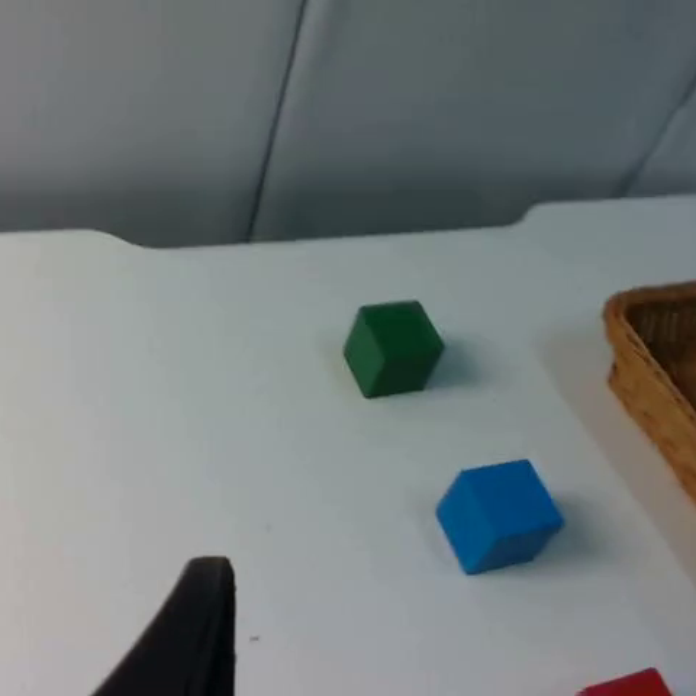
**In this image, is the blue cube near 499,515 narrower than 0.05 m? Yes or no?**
No

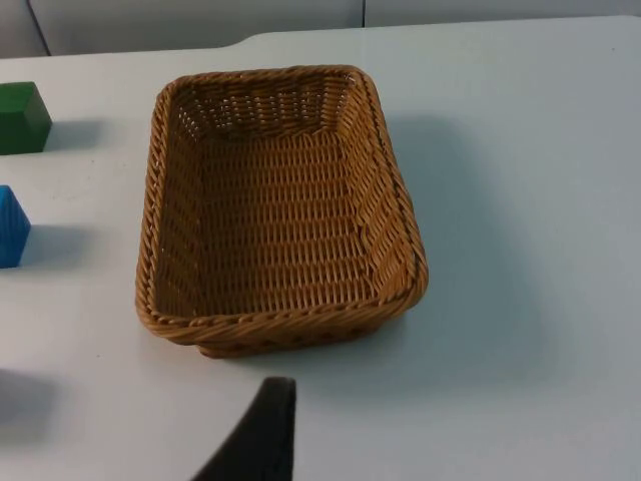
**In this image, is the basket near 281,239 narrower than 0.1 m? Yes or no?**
No

